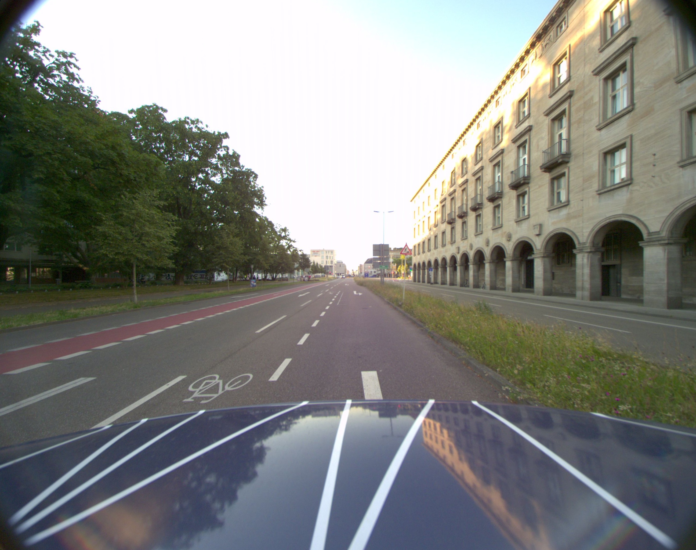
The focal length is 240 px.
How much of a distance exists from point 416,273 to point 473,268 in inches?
1139

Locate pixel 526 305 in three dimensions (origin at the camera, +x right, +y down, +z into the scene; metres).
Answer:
(10.67, 1.67, 14.69)

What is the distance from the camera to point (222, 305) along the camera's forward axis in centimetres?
1506

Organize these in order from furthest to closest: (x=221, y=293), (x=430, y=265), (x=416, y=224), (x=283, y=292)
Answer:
(x=416, y=224) > (x=430, y=265) > (x=283, y=292) > (x=221, y=293)

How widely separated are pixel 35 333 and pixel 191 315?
4.48 meters

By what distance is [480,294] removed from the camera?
22.2 meters

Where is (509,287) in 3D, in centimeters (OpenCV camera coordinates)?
(1496, 89, 2280)

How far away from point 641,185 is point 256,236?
41.0 metres

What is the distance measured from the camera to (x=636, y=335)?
723 centimetres

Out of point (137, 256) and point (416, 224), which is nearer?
point (137, 256)

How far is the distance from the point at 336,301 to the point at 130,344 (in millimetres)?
10676

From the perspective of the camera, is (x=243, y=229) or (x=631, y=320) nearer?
(x=631, y=320)

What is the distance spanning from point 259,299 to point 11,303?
12.5 metres

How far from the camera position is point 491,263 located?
2599 cm

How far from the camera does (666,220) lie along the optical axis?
1136 centimetres

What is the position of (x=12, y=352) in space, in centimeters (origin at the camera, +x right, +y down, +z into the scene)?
(-827, 183, 599)

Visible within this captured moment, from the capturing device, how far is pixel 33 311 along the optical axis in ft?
39.4

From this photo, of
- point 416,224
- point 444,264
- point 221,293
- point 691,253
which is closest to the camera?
point 691,253

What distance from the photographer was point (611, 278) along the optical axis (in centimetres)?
1767

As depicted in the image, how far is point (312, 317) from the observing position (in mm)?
9827

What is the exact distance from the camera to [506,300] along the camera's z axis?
17.9 meters

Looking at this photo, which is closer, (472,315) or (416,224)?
(472,315)

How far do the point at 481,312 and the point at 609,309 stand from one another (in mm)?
9226
